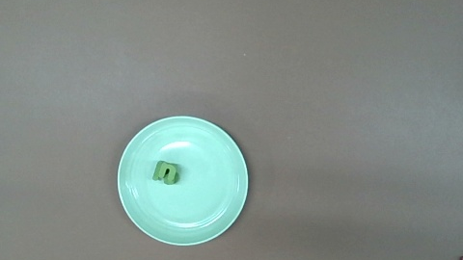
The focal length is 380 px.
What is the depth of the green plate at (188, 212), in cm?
58.6
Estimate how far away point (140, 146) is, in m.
0.583
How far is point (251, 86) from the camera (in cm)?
57.4
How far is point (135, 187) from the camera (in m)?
0.592
